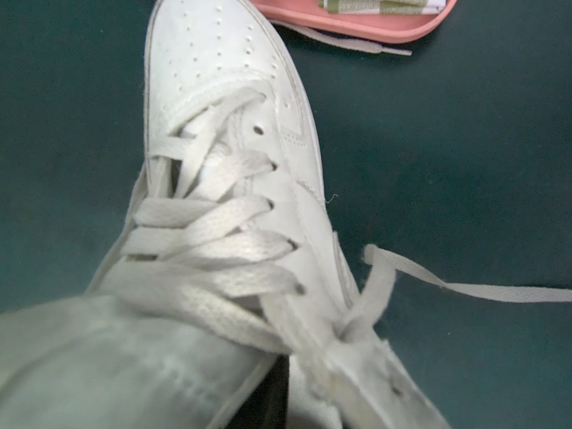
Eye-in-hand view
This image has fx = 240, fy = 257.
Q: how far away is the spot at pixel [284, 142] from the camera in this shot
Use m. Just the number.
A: 0.104
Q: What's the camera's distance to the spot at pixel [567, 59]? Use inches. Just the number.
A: 5.1
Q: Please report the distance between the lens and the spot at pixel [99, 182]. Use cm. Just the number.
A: 18.4
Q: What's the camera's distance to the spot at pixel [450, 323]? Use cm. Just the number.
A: 13.8
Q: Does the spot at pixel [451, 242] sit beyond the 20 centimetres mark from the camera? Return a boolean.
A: false
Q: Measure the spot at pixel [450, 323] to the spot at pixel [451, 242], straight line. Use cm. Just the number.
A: 4.5
